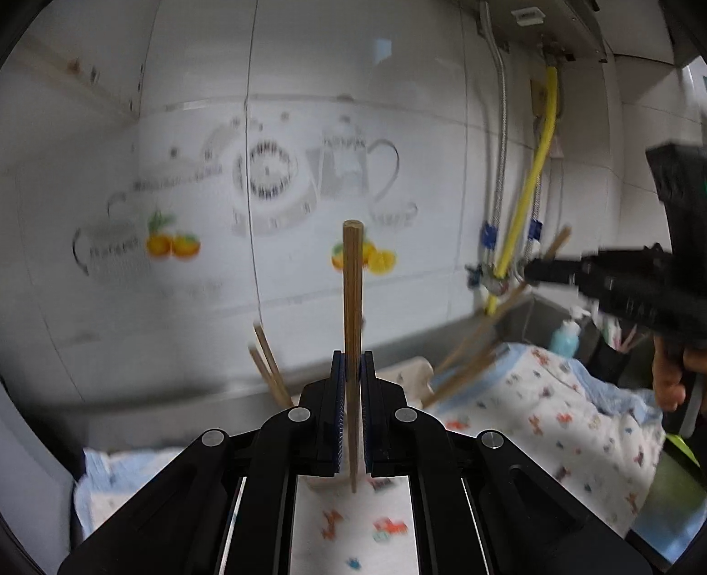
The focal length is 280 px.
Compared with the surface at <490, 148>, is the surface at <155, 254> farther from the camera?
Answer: no
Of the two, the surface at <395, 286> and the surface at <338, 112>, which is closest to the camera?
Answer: the surface at <338, 112>
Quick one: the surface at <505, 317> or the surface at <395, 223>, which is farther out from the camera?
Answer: the surface at <505, 317>
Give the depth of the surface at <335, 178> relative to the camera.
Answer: 12.6 in
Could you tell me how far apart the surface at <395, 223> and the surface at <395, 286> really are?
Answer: 3.8 in
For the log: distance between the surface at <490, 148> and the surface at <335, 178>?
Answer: 11.9 in
